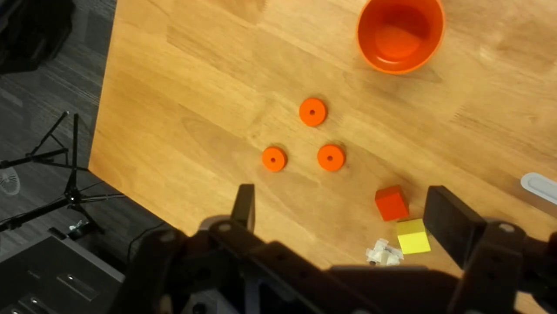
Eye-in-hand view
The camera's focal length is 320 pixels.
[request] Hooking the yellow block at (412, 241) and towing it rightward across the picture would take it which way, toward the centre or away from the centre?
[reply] Away from the centre.
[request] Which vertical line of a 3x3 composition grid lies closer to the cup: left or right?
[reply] Right.
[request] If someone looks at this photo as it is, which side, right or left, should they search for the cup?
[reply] Right.
